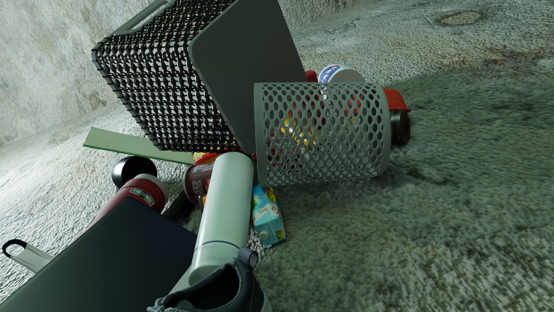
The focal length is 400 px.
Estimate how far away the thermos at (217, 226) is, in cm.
55.0
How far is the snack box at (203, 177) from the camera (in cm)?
71.4
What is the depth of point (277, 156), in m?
0.721
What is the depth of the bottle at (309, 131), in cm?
79.0
